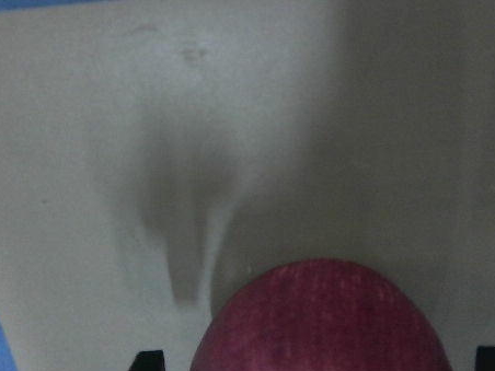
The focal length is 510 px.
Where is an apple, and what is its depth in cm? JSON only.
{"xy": [320, 350], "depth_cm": 11.3}
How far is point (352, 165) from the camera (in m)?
0.142
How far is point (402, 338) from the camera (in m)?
0.122
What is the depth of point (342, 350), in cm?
11.3
